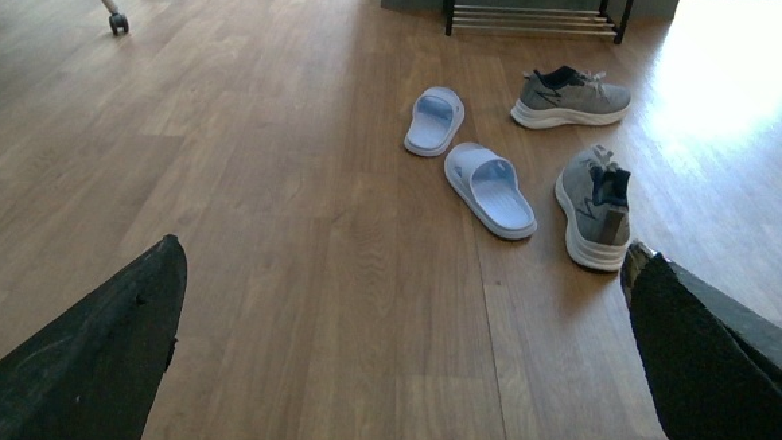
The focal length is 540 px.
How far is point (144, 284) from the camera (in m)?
0.083
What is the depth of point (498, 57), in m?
1.398
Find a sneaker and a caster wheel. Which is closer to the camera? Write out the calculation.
Sneaker: pixel (561, 97), depth ~ 109.1 cm
Caster wheel: pixel (119, 26), depth ~ 155.5 cm
Comparison: 109.1 < 155.5
Answer: sneaker
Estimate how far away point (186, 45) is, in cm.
148.6
